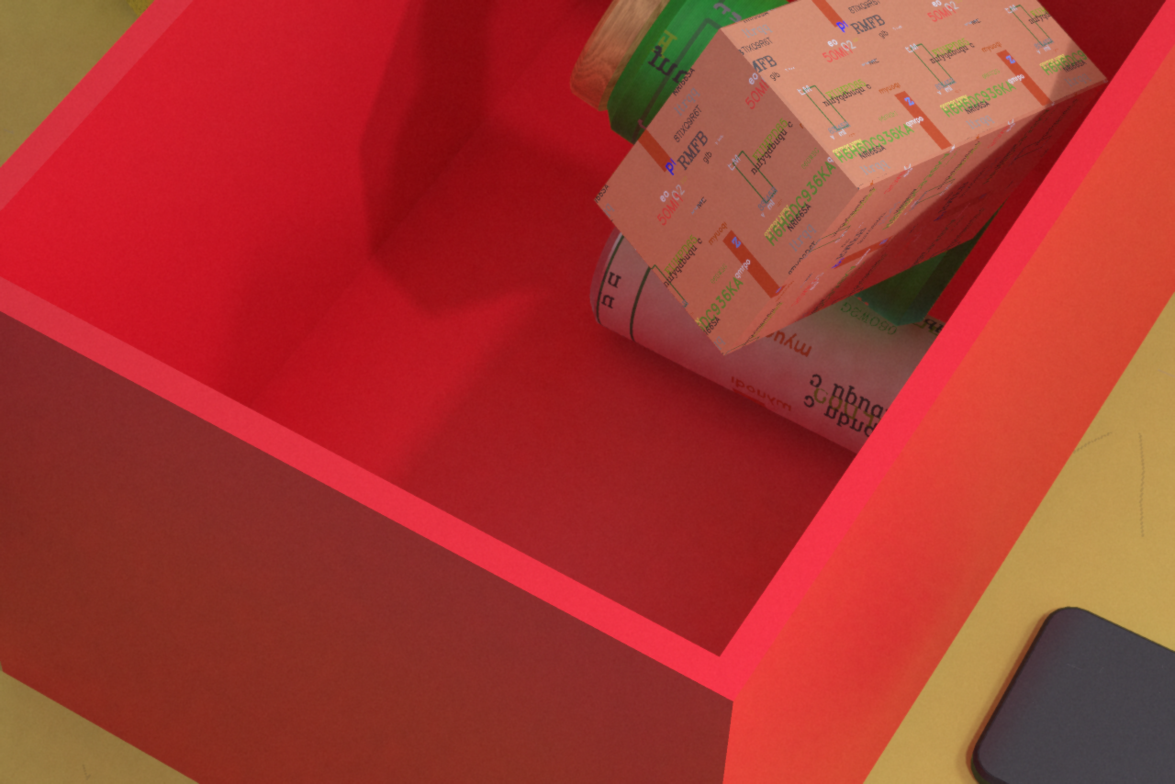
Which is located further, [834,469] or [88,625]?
[834,469]

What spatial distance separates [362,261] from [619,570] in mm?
155

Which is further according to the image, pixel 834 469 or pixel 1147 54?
pixel 834 469

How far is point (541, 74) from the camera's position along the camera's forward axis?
4.087ft

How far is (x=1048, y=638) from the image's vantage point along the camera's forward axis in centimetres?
110.4

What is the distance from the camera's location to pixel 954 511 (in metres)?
1.002

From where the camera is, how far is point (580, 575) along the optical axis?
111.9cm

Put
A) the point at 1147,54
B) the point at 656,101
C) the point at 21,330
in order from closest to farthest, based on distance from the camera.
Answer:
the point at 21,330
the point at 1147,54
the point at 656,101

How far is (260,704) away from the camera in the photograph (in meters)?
1.002

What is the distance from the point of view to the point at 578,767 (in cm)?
91.6

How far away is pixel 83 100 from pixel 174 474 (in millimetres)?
114

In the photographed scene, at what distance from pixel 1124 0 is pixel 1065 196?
0.217 m

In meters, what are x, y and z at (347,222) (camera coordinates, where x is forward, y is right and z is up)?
(1.158, -0.083, 0.059)

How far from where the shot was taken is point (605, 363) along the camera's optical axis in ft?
3.838

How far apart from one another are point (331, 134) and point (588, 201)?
0.438 feet

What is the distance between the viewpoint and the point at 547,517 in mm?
1132

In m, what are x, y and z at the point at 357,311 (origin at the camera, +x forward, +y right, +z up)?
(1.180, -0.081, 0.028)

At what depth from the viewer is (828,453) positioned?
115.0cm

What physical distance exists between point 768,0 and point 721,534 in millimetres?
181

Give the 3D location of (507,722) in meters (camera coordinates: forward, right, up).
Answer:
(0.920, -0.022, -0.091)

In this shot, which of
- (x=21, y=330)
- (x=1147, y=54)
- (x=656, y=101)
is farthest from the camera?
(x=656, y=101)

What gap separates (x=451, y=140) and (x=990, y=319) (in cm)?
34.3

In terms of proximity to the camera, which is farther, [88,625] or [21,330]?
[88,625]
